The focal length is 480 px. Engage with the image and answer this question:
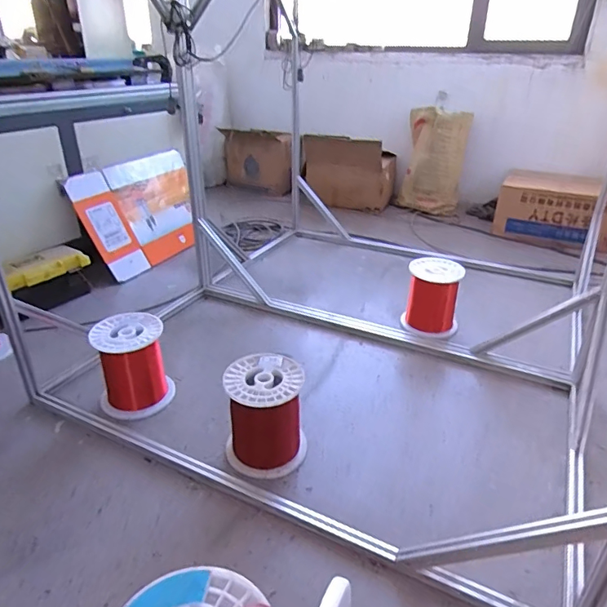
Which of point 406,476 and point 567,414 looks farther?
point 567,414

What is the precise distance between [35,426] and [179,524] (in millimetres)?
557

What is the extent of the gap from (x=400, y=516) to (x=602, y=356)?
3.372 ft

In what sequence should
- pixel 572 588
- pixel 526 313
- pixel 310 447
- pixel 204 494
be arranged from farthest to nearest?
pixel 526 313
pixel 310 447
pixel 204 494
pixel 572 588

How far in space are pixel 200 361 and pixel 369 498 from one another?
26.95 inches

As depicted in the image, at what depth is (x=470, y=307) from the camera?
210.1cm

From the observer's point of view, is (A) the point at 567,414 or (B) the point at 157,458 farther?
(A) the point at 567,414

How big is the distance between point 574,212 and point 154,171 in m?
2.087

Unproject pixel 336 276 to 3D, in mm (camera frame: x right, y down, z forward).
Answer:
(153, -127, 2220)

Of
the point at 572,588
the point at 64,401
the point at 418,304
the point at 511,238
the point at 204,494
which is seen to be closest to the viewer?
the point at 572,588

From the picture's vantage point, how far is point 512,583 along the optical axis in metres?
0.940

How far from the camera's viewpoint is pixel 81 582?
3.134ft

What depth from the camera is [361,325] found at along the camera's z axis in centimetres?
176.5

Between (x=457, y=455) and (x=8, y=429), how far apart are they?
1.232 meters

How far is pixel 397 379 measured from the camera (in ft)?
4.995

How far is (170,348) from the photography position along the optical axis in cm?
163.9

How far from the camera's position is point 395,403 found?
56.65 inches

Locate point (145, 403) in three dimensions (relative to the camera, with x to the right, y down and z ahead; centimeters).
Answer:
(-45.4, 28.7, 137.6)

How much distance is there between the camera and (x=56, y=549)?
3.359ft

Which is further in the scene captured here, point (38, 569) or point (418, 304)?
point (418, 304)

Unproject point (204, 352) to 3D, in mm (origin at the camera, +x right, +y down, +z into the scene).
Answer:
(-328, 164, 1585)

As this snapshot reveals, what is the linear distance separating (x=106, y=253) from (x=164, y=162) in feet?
1.936

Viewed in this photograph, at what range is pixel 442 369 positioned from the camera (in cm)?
157.9
